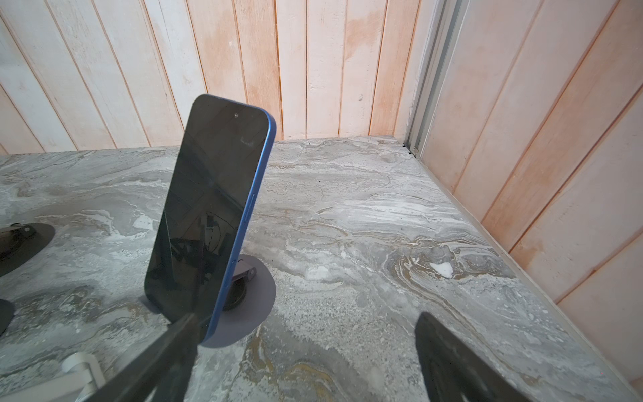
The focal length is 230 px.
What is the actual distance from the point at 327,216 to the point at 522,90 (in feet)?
0.930

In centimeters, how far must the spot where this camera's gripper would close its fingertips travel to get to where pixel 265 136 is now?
9.4

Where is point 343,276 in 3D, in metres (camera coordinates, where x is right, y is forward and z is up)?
(0.038, 0.228, -0.076)

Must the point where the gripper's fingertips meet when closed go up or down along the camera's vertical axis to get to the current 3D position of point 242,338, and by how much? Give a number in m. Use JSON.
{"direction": "down", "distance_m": 0.060}

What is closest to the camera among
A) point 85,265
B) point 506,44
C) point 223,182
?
point 223,182

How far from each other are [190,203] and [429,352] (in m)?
0.152

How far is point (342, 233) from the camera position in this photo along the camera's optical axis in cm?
27.4

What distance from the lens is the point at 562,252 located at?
0.247 meters

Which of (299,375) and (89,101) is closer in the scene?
(299,375)

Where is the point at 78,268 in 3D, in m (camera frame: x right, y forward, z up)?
(-0.244, 0.241, -0.073)

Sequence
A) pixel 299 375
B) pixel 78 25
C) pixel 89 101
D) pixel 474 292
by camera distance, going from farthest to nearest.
1. pixel 89 101
2. pixel 78 25
3. pixel 474 292
4. pixel 299 375

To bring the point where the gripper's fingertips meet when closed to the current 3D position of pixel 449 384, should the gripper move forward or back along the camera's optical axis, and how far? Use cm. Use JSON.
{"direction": "back", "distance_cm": 1.7}

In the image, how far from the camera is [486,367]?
65 mm

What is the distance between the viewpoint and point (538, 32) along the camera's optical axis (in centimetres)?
25.9

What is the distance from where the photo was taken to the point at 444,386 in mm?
79

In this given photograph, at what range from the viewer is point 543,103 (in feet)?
0.845

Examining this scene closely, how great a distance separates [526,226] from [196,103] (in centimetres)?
38.8

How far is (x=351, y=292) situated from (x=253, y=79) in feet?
1.261

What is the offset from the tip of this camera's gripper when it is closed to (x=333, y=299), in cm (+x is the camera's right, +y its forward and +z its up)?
(2.7, 11.6, -4.0)

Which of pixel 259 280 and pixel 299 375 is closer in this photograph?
pixel 299 375

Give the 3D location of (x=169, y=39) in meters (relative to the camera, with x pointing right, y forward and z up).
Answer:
(-0.229, 0.381, 0.250)

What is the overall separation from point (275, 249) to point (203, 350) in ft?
0.350

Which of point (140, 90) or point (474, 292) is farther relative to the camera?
point (140, 90)

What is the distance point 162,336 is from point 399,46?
1.632 ft

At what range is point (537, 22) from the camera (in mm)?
259

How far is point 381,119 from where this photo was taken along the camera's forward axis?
0.477 m

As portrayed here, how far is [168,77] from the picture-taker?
41.1 centimetres
